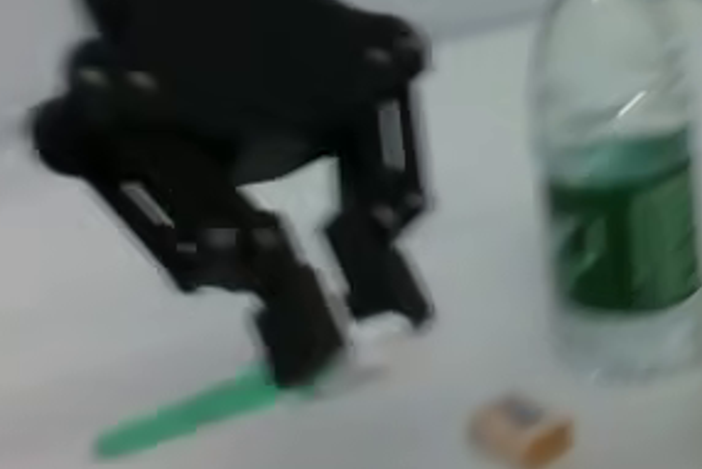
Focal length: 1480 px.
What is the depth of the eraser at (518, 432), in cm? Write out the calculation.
True span ≈ 3.6 cm
Endpoints: (474, 413), (566, 454)
Span in pixels = √((566 - 474)² + (454 - 413)²) = 101 px
Depth = focal length · true span / span in pixels = 1480 · 3.6 / 101 = 52.8 cm
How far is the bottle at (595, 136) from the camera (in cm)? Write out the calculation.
True span ≈ 5.6 cm
Endpoints: (535, 139), (690, 132)
Span in pixels = √((690 - 535)² + (139 - 132)²) = 155 px
Depth = focal length · true span / span in pixels = 1480 · 5.6 / 155 = 53.5 cm
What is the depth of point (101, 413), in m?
0.586
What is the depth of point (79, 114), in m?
0.351
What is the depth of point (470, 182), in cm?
75.8
